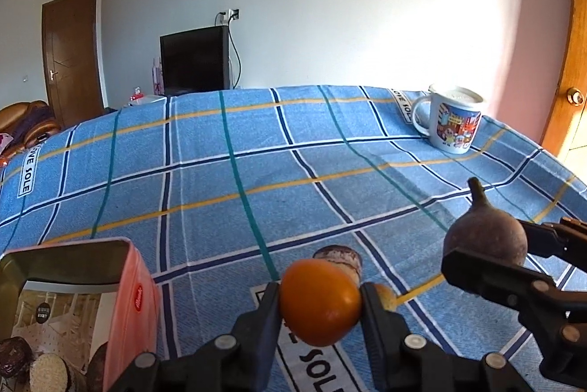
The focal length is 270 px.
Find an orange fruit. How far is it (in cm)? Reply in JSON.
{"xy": [319, 299], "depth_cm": 10.1}
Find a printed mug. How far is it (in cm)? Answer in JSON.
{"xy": [455, 108], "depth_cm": 34.5}
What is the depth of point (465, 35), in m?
0.783
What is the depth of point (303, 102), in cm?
37.4
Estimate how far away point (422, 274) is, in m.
0.195
